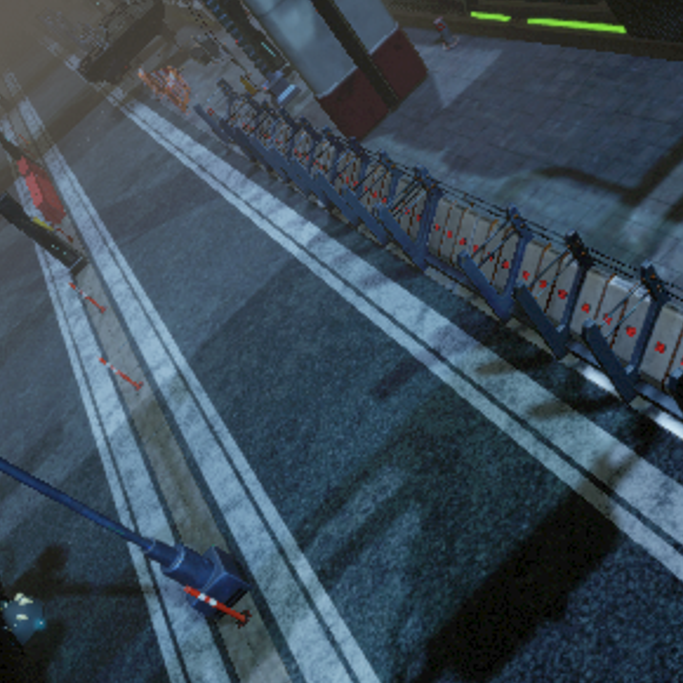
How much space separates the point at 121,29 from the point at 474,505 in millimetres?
28239

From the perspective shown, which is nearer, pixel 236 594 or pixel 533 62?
pixel 236 594

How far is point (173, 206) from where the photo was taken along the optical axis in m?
20.6

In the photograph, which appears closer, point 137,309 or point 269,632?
point 269,632

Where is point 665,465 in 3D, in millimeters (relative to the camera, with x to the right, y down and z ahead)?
(3243, 1232, 7034)

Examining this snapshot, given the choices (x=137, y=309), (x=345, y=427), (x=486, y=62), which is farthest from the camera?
(x=137, y=309)

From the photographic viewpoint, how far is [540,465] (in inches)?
316

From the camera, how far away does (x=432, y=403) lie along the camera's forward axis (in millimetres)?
9745

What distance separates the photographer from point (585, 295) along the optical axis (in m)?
8.37

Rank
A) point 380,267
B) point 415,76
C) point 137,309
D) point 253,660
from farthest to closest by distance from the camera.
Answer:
1. point 137,309
2. point 415,76
3. point 380,267
4. point 253,660

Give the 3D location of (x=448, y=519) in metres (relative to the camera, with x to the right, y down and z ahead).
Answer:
(1.26, 2.03, 8.38)

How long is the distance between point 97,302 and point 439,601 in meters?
13.9

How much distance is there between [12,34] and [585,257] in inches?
3057

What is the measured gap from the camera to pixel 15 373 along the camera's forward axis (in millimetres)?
19729

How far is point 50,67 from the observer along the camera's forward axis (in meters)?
48.5

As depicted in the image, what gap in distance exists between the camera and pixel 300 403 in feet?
38.0

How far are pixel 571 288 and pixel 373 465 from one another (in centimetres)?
339

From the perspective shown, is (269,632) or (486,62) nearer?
(269,632)

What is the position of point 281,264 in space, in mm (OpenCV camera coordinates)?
(-1011, -1428, 14823)

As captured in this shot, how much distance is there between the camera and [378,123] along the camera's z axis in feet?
53.1

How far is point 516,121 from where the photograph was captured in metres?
12.8

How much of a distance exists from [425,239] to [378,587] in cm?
538

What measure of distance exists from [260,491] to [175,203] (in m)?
11.6
